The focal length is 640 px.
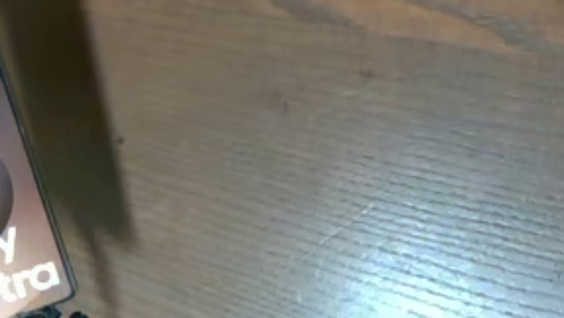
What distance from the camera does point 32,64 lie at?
326 mm

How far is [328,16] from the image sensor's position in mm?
251

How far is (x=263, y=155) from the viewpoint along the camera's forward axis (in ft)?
0.891

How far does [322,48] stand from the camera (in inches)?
9.98

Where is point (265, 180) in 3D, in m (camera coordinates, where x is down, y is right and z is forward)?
(0.009, -0.006, 0.273)

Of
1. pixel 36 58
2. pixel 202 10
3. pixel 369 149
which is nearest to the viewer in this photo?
pixel 369 149

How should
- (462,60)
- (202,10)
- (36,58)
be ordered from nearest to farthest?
(462,60)
(202,10)
(36,58)

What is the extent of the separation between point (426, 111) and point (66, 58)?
0.581ft

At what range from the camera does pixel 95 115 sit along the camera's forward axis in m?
0.311

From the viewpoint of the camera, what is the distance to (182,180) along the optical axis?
292 mm

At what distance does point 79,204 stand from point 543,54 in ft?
0.731

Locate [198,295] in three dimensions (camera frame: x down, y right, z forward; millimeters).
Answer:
(60, -36, 295)

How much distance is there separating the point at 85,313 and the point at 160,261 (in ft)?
0.176

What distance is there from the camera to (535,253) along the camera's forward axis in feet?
0.734

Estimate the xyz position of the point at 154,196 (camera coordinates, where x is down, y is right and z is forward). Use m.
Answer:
(0.016, -0.056, 0.300)

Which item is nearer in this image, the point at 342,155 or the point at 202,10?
the point at 342,155

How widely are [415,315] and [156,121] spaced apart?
140 millimetres

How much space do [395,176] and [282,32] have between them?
0.244 ft

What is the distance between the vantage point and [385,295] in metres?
0.253

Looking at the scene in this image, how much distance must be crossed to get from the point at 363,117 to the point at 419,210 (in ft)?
0.137

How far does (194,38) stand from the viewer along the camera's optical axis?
0.922 feet

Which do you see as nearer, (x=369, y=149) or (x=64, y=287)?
(x=369, y=149)

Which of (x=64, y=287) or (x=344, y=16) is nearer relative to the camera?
(x=344, y=16)
